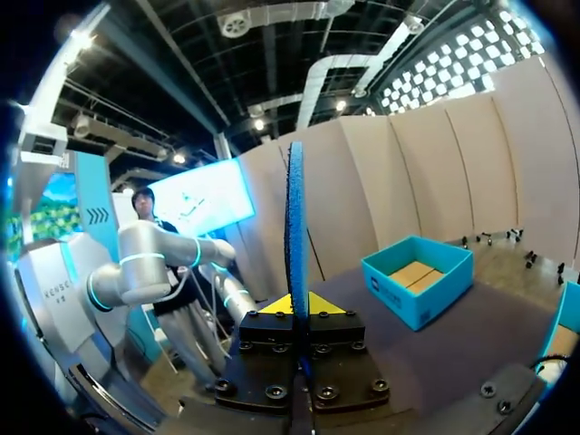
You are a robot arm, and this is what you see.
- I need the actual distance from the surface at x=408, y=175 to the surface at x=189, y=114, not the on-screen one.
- About 5.05 m
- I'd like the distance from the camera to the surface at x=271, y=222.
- About 2.03 m
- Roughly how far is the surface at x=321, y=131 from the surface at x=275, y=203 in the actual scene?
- About 0.89 m
